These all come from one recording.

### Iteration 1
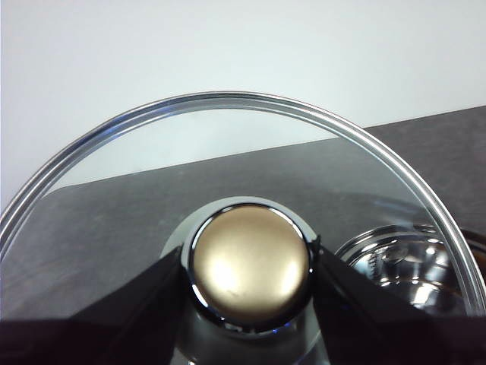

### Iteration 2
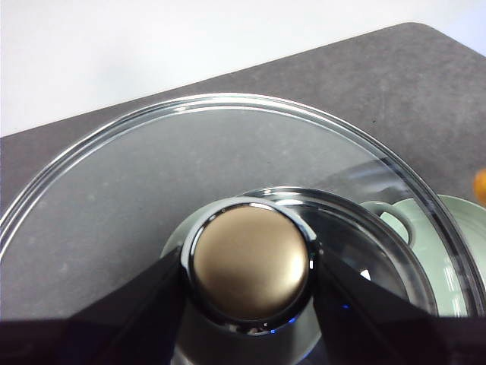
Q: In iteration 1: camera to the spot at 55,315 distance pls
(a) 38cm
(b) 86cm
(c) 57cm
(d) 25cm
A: (c) 57cm
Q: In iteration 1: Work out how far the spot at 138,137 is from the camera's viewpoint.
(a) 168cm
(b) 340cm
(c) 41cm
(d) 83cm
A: (d) 83cm
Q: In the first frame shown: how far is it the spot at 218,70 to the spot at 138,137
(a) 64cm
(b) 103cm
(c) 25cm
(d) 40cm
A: (c) 25cm
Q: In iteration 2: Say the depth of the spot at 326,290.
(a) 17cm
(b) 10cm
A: (b) 10cm
